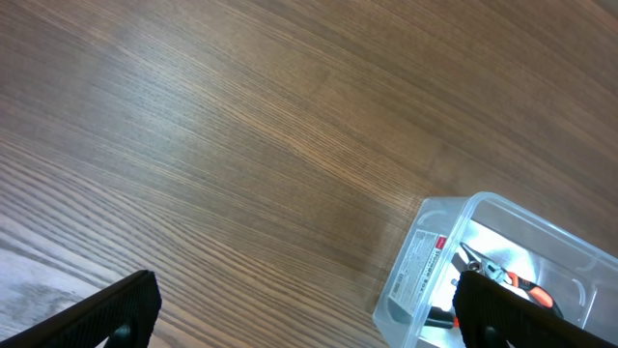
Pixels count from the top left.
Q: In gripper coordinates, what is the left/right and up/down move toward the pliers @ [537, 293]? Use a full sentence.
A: The in-plane displacement from the gripper axis to the pliers @ [537, 293] amounts to 28.1 centimetres to the right and 22.7 centimetres down.
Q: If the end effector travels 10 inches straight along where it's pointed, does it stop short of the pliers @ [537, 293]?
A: Nope
